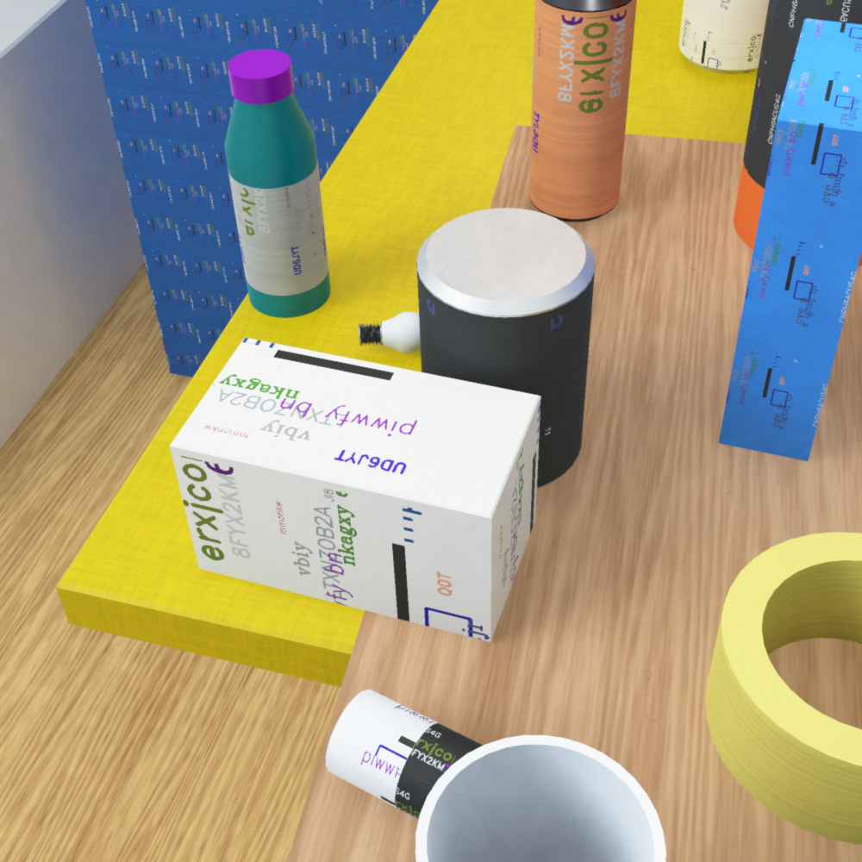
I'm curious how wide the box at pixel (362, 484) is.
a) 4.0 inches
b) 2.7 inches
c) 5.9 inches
a
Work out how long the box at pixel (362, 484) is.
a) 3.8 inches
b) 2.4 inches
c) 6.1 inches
c
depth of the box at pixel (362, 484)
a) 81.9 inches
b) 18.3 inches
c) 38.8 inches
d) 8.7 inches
b
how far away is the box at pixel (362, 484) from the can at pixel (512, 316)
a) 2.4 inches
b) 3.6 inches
b
